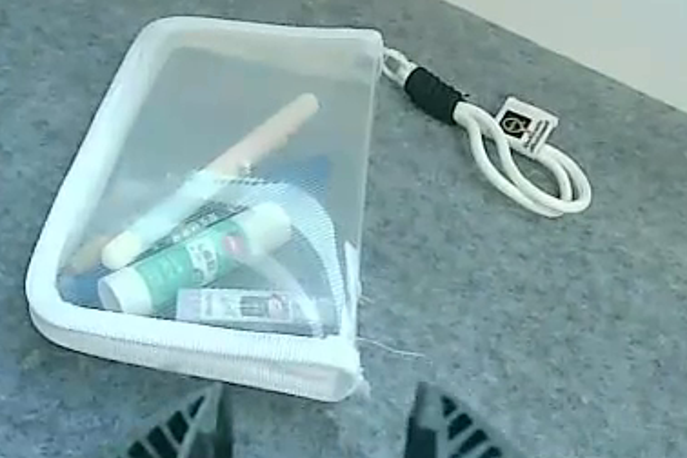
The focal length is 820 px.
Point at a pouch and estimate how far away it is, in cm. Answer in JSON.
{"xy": [220, 88], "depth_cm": 42.6}
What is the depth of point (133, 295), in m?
0.31
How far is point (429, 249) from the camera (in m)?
0.37
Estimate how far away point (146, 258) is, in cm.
32.6
